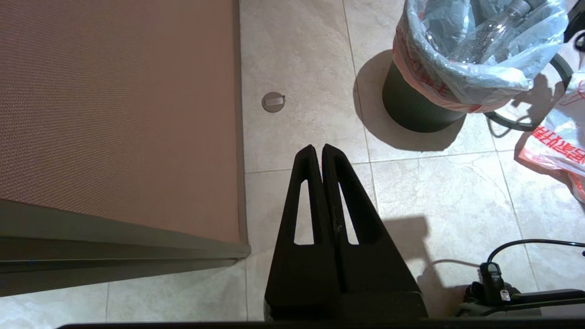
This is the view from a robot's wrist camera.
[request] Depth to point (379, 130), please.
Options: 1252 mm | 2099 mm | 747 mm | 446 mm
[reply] 747 mm
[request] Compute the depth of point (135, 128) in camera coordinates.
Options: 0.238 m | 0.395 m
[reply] 0.238 m
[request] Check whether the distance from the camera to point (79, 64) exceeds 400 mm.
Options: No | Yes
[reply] No
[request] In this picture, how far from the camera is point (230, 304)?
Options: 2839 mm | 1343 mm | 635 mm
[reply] 635 mm
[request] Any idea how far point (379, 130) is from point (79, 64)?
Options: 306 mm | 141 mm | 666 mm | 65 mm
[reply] 666 mm
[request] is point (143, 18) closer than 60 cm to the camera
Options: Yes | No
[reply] Yes
